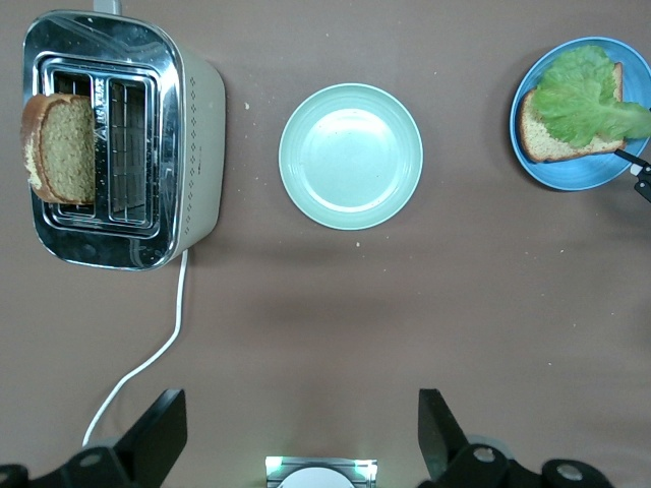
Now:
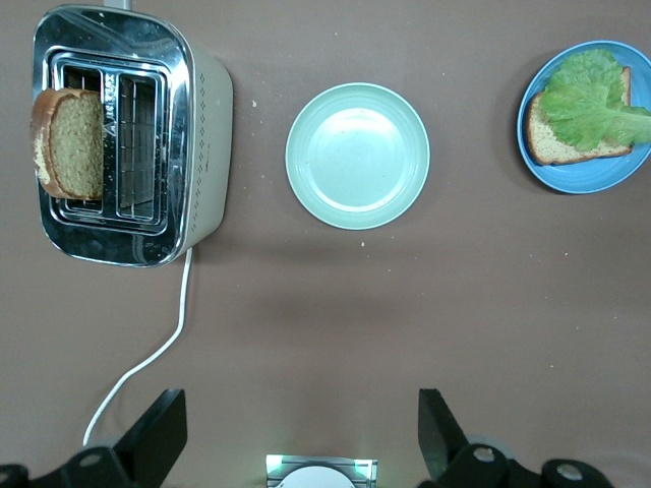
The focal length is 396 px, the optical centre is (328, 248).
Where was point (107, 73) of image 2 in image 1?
[97, 78]
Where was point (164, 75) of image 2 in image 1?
[153, 79]
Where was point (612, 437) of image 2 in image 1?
[612, 434]
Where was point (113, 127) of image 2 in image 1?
[104, 131]
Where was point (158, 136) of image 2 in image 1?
[149, 140]
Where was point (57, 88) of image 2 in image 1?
[47, 94]
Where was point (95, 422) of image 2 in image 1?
[94, 425]
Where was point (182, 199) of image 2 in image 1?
[174, 202]
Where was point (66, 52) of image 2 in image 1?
[56, 57]
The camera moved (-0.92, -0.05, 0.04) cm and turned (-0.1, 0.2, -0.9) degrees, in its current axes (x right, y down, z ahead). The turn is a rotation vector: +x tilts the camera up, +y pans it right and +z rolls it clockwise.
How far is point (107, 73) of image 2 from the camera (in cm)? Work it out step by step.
Same point in image 1: (97, 78)
Lens distortion: small
Corrected for the turn = (97, 78) rotated by (0.1, -0.2, 0.9) degrees = (98, 73)
Parallax in x = 98 - 107 = -9 px, too small to triangulate
Estimated depth ≈ 36.8 cm
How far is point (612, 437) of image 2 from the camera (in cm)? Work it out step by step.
Same point in image 1: (612, 434)
Lens distortion: small
Corrected for the turn = (612, 434) rotated by (0.1, -0.2, 0.9) degrees = (607, 437)
Parallax in x = 607 - 612 = -5 px, too small to triangulate
Estimated depth ≈ 68.2 cm
